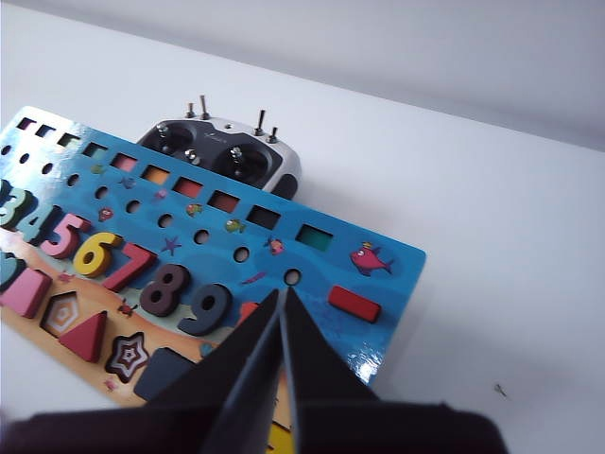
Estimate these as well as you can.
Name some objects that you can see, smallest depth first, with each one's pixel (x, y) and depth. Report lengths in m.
red wooden block: [341, 298]; 0.274 m
red triangle block: [85, 340]; 0.309 m
blue wooden puzzle board: [240, 237]; 0.322 m
red number seven: [142, 258]; 0.326 m
red wooden block: [26, 292]; 0.340 m
yellow number six: [93, 257]; 0.346 m
remote controller: [255, 157]; 0.391 m

